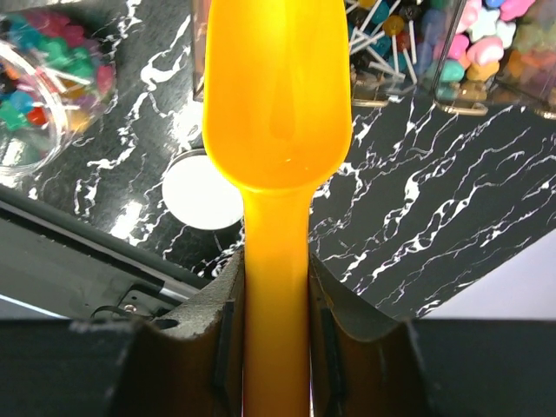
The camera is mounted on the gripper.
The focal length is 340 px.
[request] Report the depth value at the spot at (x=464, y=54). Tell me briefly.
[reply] I'd say 25.8 centimeters.
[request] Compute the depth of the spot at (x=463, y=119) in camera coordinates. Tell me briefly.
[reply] About 30.7 centimeters.
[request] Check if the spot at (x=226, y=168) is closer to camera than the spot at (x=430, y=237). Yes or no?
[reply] yes
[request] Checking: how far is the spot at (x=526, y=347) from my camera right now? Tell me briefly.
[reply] Depth: 3.2 centimeters.
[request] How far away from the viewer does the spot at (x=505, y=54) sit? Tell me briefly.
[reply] I'd say 26.6 centimeters.
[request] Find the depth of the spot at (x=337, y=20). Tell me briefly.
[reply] 12.8 centimeters.
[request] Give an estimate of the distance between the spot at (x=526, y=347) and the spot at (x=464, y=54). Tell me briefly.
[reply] Around 28.8 centimeters, point to point.
